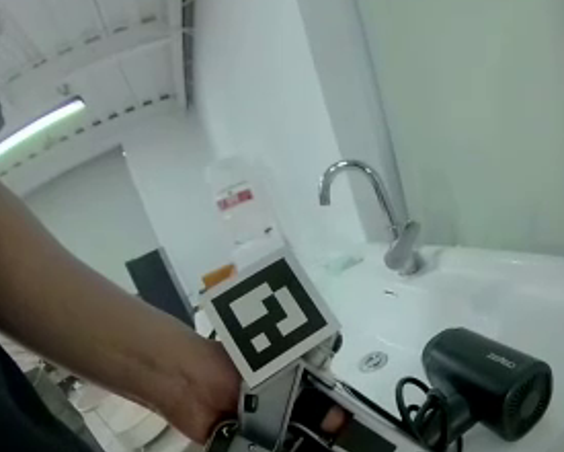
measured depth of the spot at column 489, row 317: 359 millimetres
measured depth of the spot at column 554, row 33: 342 millimetres
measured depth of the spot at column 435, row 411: 183 millimetres
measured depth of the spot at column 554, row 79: 362 millimetres
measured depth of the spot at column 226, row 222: 1804 millimetres
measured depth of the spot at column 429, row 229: 799 millimetres
